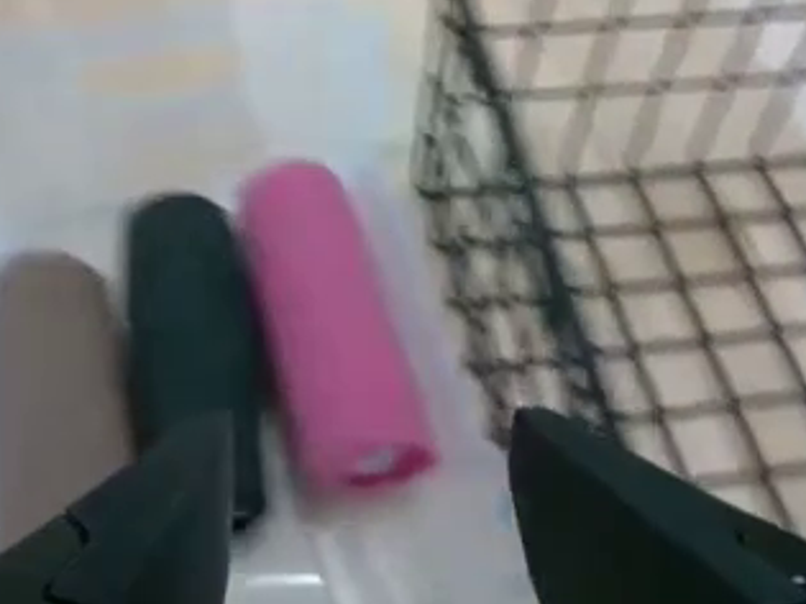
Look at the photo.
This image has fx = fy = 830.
Q1. Which way in the image would the pink roll at 356,426 need to slide to cover the brown roll at 62,438, right or left? Return JSON.
A1. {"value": "left"}

Q2. To grab the brown roll at 62,438 from the side while staying clear of the pink roll at 356,426, approach from its right or left side, camera's view? Return JSON.
A2. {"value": "left"}

